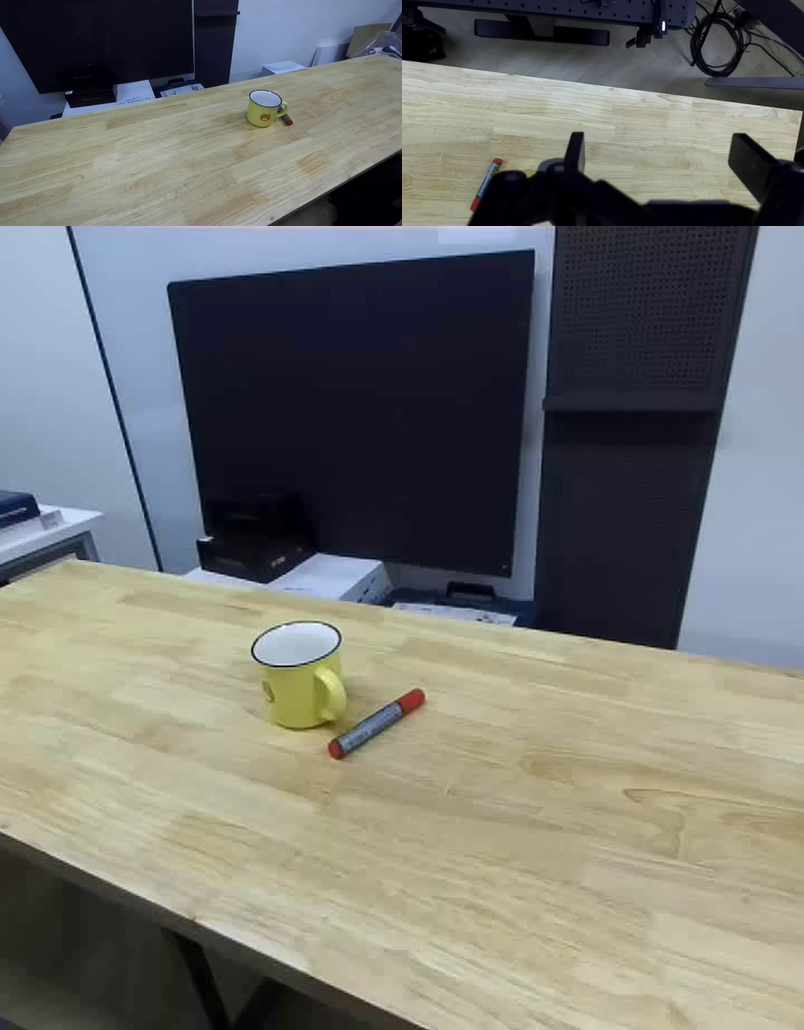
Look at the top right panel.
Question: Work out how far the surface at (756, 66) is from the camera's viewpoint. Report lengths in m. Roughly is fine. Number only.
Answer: 1.6

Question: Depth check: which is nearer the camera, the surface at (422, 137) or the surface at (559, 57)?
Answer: surface at (422, 137)

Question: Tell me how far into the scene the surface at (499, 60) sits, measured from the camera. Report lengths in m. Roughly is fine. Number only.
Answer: 1.3

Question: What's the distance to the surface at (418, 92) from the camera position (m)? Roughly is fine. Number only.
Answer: 0.6

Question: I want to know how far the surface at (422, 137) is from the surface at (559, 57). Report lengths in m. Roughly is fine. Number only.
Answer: 0.9

